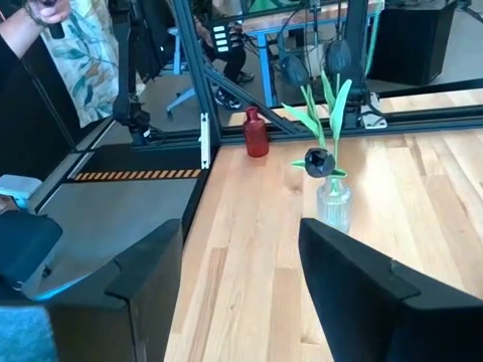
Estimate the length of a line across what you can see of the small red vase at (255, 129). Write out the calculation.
Real size ~ 13.6 cm
Edges: (253, 106), (258, 157)
Apparent size = sqrt((258 - 253)**2 + (157 - 106)**2) = 51 px
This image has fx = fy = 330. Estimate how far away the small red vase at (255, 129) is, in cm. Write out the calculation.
Distance = focal length * real size / apparent size = 330 * 13.6 / 51 = 88.0 cm
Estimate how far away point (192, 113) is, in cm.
302.2
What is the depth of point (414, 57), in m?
2.553
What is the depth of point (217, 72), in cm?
84.5
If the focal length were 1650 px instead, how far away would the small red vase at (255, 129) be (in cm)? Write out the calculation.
Distance = focal length * real size / apparent size = 1650 * 13.6 / 51 = 440.0 cm
